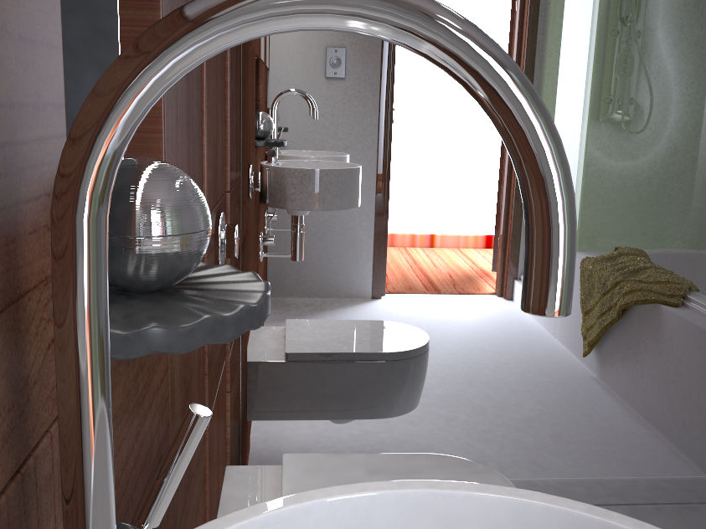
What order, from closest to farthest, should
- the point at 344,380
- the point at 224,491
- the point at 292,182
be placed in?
1. the point at 224,491
2. the point at 292,182
3. the point at 344,380

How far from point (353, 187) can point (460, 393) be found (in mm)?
571

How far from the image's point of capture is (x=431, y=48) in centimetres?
25

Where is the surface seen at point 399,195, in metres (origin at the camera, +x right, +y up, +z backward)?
(0.11, 0.16, -1.69)

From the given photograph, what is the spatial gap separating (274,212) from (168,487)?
1.37 meters

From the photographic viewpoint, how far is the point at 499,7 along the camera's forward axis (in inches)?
63.7

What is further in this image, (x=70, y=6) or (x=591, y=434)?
(x=591, y=434)

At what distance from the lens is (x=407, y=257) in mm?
1723

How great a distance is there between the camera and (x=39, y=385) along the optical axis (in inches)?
14.5

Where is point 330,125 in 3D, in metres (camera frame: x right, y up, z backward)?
(-0.05, 0.31, -1.64)

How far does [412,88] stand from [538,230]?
1424 mm

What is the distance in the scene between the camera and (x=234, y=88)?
1446mm

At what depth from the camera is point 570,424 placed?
185cm

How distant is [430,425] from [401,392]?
12 centimetres

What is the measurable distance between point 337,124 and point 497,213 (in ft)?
1.39

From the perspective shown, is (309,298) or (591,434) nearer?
(309,298)

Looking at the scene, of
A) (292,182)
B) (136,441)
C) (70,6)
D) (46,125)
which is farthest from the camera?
(292,182)

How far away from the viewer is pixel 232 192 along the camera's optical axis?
4.68 feet

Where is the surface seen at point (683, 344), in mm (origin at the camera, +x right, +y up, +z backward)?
(819, -198, -1829)

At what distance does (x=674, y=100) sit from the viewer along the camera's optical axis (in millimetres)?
1694

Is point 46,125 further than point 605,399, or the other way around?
point 605,399

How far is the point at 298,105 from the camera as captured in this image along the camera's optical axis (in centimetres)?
163

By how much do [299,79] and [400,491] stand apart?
1252mm
